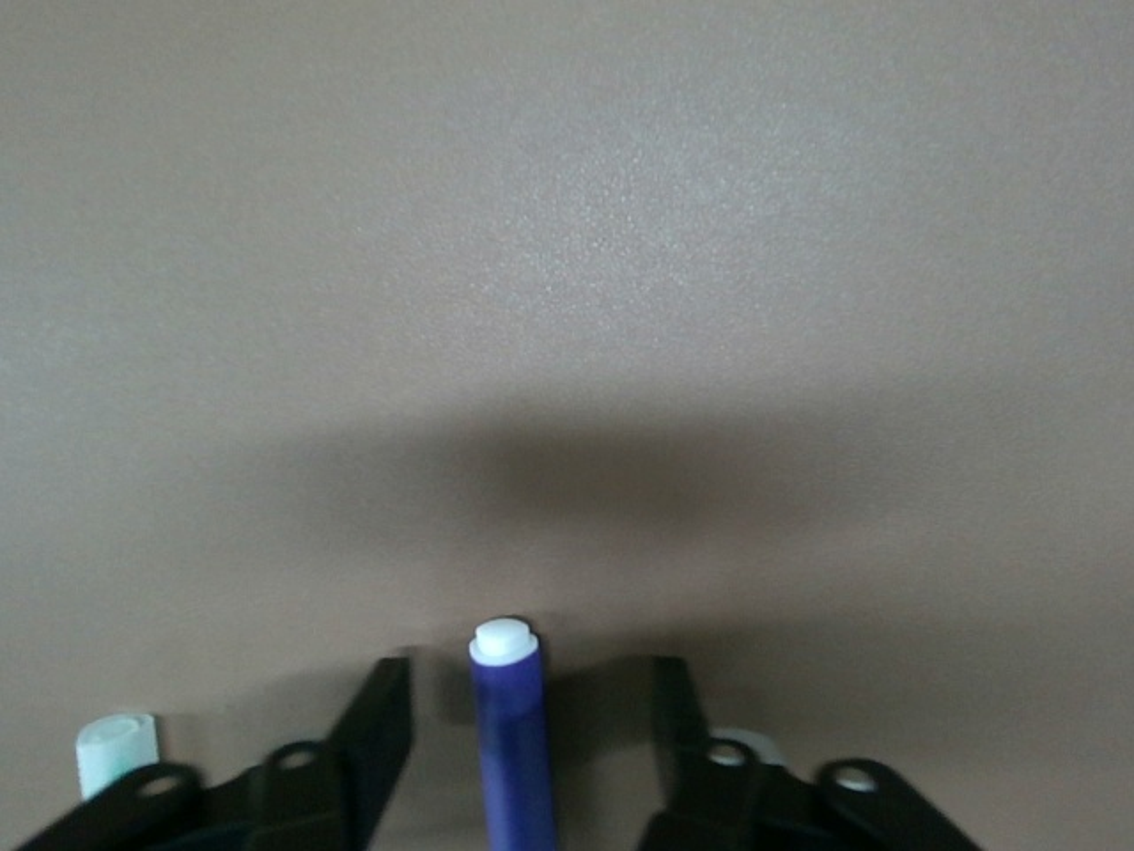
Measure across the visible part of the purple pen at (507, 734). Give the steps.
Physical size ~ 1.5 cm
Endpoints: (478, 737), (545, 732)
Size in pixels = sqrt((545 - 478)**2 + (737 - 732)**2) = 67 px
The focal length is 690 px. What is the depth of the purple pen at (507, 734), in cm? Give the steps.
Distance = focal length * physical size / size in pixels = 690 * 1.5 / 67 = 15.4 cm
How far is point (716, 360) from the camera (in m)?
0.139
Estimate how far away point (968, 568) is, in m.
0.141
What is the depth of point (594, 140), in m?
0.136
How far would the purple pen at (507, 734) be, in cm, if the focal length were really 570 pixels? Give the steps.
Distance = focal length * physical size / size in pixels = 570 * 1.5 / 67 = 12.8 cm
